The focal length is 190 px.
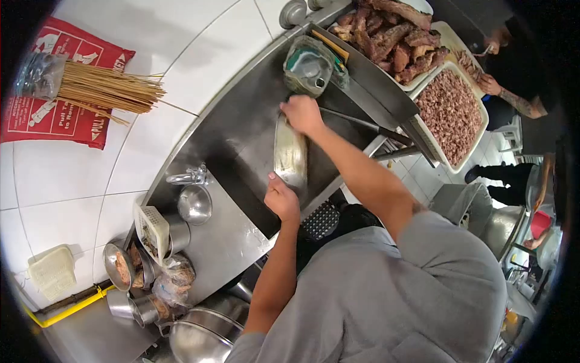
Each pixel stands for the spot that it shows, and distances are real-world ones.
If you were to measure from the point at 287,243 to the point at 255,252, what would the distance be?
236 millimetres

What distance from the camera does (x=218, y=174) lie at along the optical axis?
2.346 ft

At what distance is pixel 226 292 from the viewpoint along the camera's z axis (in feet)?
2.389

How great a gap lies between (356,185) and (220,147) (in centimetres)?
51.6

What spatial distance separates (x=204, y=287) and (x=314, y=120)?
0.745 meters

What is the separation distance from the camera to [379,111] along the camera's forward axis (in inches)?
19.14

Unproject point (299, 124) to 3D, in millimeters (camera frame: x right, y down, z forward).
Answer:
(38, -133, 410)

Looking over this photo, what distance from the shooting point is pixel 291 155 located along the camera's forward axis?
1.401 ft

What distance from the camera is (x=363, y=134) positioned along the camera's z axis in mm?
691

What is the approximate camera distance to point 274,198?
0.435 metres

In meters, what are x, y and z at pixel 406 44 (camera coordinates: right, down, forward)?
(0.351, -0.393, 0.331)

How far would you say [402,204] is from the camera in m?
0.278

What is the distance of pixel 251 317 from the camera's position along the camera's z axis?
31.9 centimetres

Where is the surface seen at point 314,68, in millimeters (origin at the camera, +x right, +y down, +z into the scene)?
(89, -322, 451)

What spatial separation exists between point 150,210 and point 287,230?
1.450 feet

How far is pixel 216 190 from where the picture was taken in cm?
62.2

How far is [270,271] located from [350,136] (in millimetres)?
585

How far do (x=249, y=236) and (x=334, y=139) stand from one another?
0.408 metres
